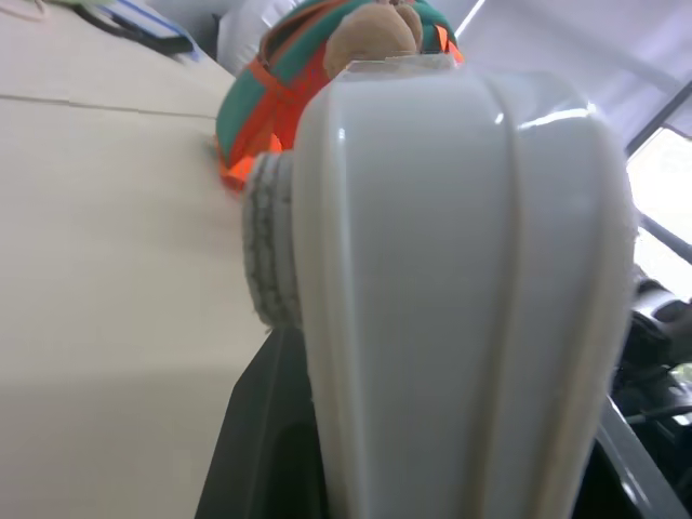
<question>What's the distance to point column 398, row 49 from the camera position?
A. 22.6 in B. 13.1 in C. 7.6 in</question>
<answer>B.</answer>
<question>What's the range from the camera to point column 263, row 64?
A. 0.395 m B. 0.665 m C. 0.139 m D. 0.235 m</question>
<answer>A.</answer>
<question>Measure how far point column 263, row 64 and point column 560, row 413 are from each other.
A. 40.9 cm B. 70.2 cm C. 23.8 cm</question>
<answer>A.</answer>
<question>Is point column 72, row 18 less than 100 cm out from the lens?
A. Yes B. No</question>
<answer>A.</answer>
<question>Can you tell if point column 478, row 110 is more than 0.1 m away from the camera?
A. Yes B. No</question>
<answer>B.</answer>
